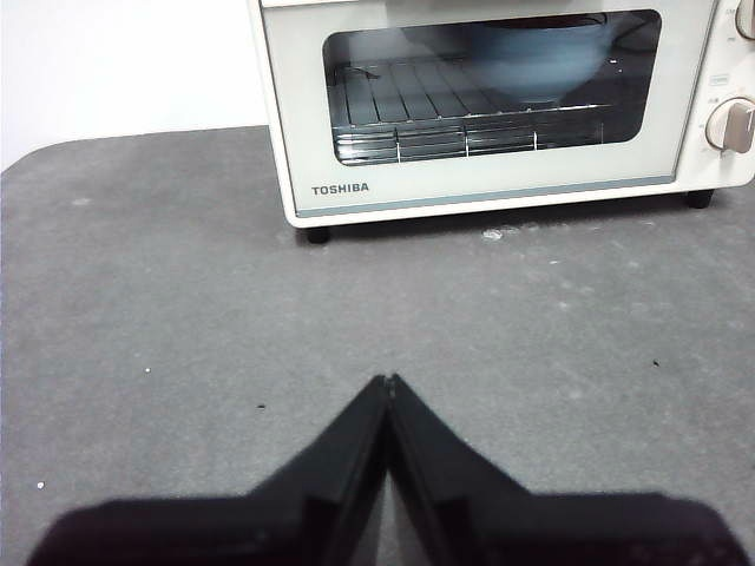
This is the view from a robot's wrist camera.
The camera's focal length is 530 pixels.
Q1. Judging by the image, how wide do you think the blue bowl is?
A) 89 mm
B) 47 mm
C) 25 mm
A1. B

Q2. I need the length of the blue bowl.
A) 48 mm
B) 173 mm
C) 91 mm
A2. C

Q3. Could you estimate how far the oven is from the camera?
A) 378 mm
B) 831 mm
A3. A

Q4. Camera distance of the blue bowl?
A) 358 mm
B) 232 mm
C) 551 mm
A4. A

